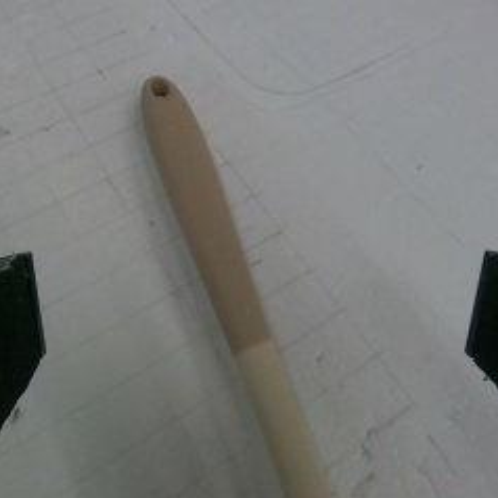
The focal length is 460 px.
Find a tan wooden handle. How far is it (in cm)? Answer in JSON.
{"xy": [178, 147], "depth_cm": 18.0}
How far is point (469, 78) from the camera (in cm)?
21.9
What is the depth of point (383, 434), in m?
0.148
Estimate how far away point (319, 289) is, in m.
0.170
